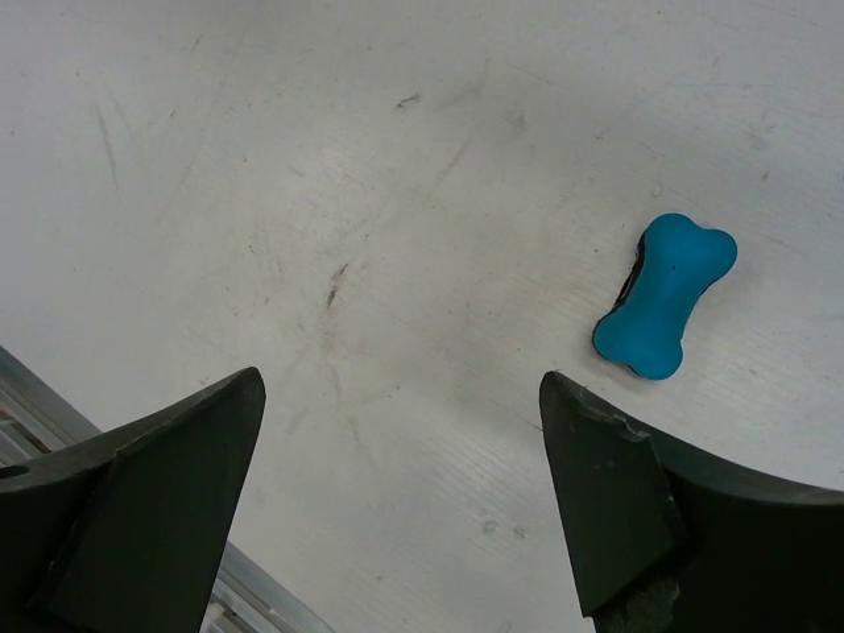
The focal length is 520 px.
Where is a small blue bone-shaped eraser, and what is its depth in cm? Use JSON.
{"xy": [662, 298], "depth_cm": 22.8}
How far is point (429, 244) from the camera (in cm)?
28.1
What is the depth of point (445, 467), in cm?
27.1
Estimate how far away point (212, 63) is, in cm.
32.9
